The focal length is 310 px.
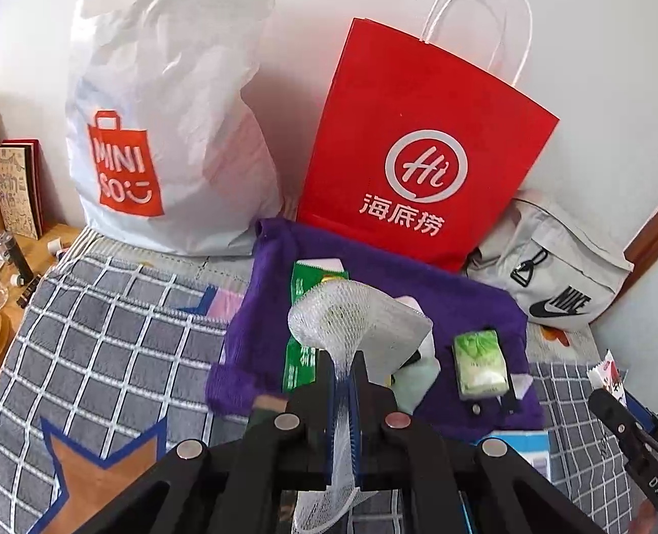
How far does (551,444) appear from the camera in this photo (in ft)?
0.921

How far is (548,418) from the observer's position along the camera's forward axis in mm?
308

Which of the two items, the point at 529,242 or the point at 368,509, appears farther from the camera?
the point at 529,242

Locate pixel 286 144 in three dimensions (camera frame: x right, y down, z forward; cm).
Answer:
(-5.6, -16.3, 39.1)

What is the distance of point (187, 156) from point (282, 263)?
15.5 centimetres

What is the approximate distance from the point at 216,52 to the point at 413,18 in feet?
0.815

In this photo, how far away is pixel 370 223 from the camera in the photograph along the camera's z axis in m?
0.355

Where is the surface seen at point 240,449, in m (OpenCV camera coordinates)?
(-0.021, 0.042, 0.062)

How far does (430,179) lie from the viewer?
0.991ft

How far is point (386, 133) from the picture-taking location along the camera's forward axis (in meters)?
0.273

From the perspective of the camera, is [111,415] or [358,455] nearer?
[358,455]

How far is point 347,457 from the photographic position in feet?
0.373

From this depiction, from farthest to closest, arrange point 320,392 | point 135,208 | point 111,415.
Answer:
point 135,208, point 111,415, point 320,392

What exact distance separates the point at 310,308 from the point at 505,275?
357 mm

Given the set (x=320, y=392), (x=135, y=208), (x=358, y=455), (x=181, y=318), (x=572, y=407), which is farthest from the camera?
(x=572, y=407)

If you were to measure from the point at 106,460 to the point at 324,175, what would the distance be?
343mm

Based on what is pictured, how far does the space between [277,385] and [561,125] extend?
0.510m

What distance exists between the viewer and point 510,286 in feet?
1.274

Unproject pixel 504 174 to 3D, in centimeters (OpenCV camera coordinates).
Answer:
(18.5, -10.1, 28.4)

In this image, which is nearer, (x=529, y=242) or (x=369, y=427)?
(x=369, y=427)

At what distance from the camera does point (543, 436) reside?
0.750 ft

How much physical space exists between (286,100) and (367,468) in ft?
1.296

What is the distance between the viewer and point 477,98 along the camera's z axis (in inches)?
9.17
